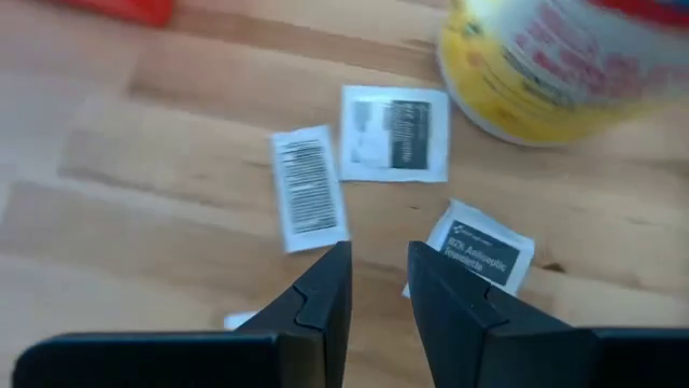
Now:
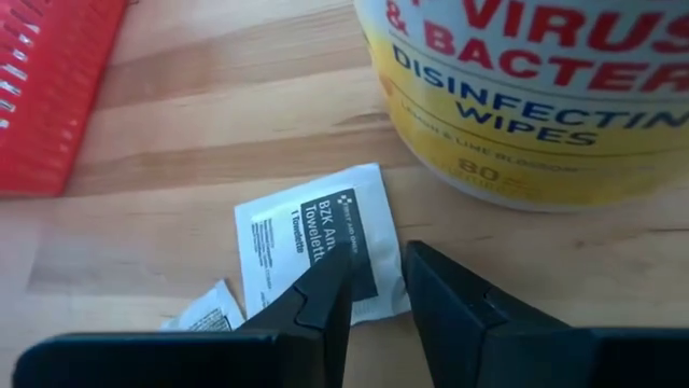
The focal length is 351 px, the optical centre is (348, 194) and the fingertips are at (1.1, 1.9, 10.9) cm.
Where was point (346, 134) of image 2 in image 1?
[407, 50]
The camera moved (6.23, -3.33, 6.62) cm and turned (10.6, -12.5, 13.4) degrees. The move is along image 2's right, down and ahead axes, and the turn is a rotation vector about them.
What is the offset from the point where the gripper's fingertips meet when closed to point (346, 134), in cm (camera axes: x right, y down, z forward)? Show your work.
Same point in image 1: (407, 50)
Lens distortion: small
Without the rotation = (407, 50) rotated by (-10.6, 12.5, -13.4) degrees = (455, 97)
Disparity in x = 455 - 346 = 109 px
Pixels from centre = 455 - 348 = 107 px
Depth = (focal length * move right - pixels from centre * move ahead) / disparity = (351 * 6.23 - 107 * 6.62) / 109 = (2186.73 - 708.34) / 109 = 1478.39 / 109 = 13.6 cm
Right of the camera = (x - centre x) * depth / focal length = (346 - 348) * 13.6 / 351 = -0.1 cm
Down from the camera = (y - centre y) * depth / focal length = (134 - 194) * 13.6 / 351 = -2.3 cm
From the fingertips = (right, down, depth) - fingertips = (-0.1, -2.3, 13.6) - (1.1, 1.9, 10.9) = (-1.2, -4.2, 2.7) cm
Would closing now pinch that exact spot? no
